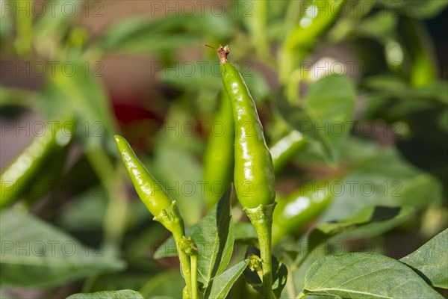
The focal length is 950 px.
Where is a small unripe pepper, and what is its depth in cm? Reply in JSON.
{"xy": [247, 141], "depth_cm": 21.7}
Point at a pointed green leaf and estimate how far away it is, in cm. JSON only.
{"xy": [358, 223], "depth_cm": 24.7}
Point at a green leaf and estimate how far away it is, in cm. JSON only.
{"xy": [162, 32], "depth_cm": 37.1}
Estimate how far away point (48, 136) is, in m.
0.327
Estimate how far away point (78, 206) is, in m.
0.380
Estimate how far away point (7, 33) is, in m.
0.377
